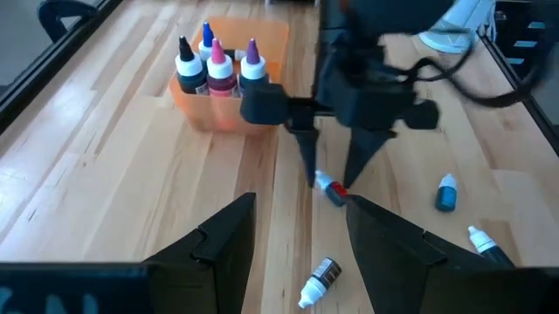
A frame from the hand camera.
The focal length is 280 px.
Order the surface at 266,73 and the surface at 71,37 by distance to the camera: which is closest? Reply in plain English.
That's the surface at 266,73.

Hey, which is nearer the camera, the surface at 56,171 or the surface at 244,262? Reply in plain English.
The nearer one is the surface at 244,262.

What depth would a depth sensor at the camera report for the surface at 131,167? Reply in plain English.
34.2 cm from the camera.

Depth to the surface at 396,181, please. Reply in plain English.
Somewhere near 33.5 cm.

